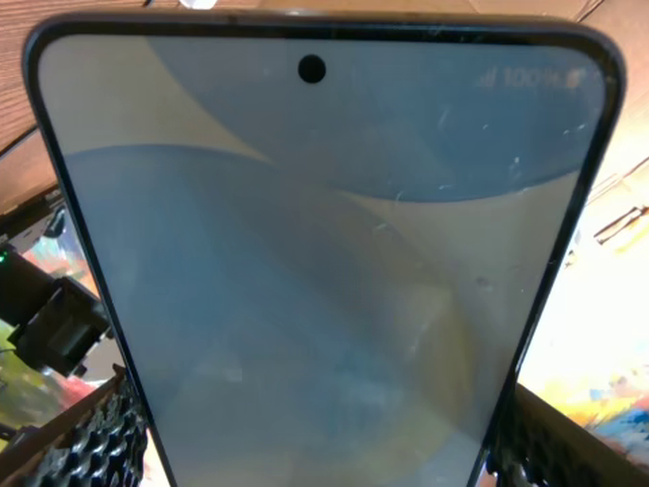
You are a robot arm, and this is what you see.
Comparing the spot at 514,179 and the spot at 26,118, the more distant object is the spot at 26,118.
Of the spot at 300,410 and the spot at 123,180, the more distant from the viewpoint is the spot at 300,410.
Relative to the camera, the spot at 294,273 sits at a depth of 0.072 m.
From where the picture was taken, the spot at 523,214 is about 0.064 m away.
